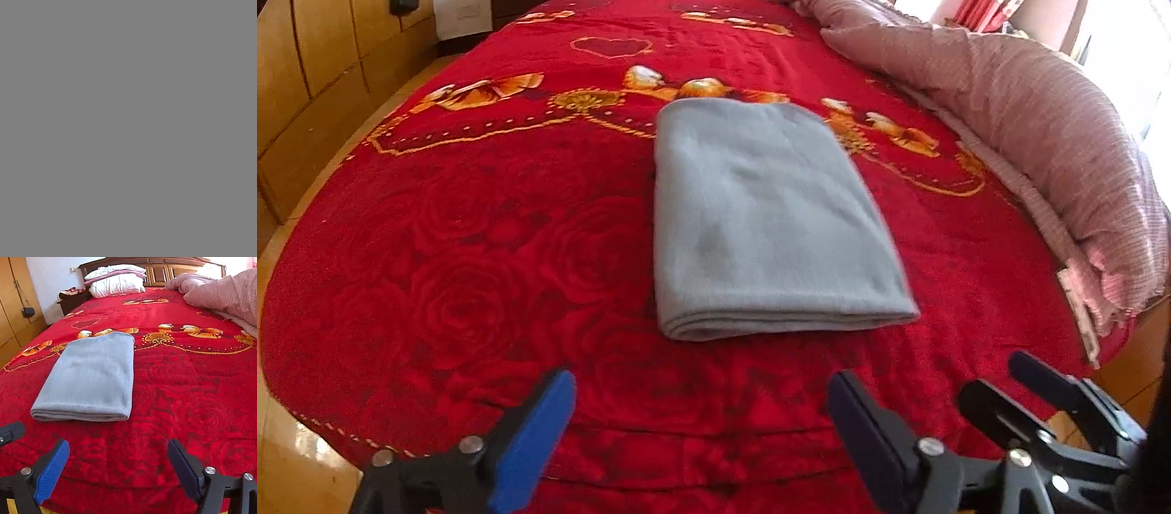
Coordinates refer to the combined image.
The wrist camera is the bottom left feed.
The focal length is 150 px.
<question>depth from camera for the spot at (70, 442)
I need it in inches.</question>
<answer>7.3 inches</answer>
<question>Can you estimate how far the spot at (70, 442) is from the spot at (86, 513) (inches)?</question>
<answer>4.0 inches</answer>
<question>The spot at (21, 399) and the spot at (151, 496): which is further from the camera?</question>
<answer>the spot at (21, 399)</answer>
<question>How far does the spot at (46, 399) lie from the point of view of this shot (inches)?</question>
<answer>8.2 inches</answer>
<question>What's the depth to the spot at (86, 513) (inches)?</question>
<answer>4.7 inches</answer>
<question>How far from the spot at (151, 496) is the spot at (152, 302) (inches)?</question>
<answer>37.2 inches</answer>
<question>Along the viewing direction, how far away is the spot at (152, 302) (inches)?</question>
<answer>31.9 inches</answer>
